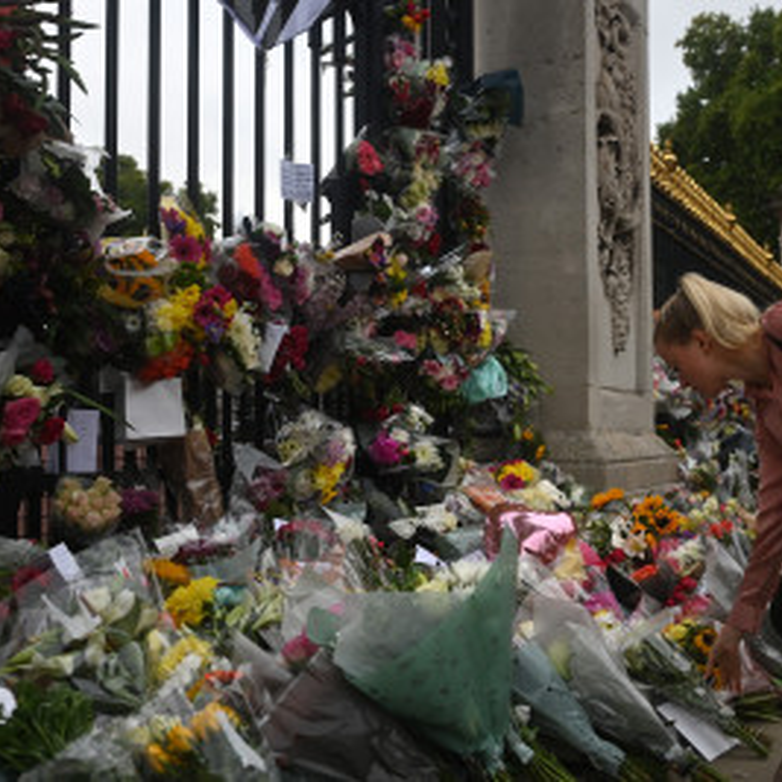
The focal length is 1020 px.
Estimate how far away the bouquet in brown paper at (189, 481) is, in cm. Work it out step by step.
Edges: (188, 427), (212, 523)
True span: about 31.6 cm
Span in the image = sqrt((212 - 188)^2 + (523 - 427)^2) = 99 px
Depth = focal length * true span / span in the image = 1020 * 31.6 / 99 = 325.6 cm
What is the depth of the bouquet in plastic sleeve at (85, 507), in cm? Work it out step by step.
Edges: (49, 511), (122, 511)
True span: about 20.1 cm
Span in the image = 122 - 49 = 73 px
Depth = focal length * true span / span in the image = 1020 * 20.1 / 73 = 280.8 cm
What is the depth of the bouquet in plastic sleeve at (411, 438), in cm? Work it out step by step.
Edges: (365, 453), (448, 453)
True span: about 34.8 cm
Span in the image = 448 - 365 = 83 px
Depth = focal length * true span / span in the image = 1020 * 34.8 / 83 = 427.7 cm
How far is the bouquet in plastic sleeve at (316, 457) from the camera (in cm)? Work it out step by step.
Edges: (316, 411), (316, 501)
True span: about 32.7 cm
Span in the image = 501 - 411 = 90 px
Depth = focal length * true span / span in the image = 1020 * 32.7 / 90 = 370.6 cm
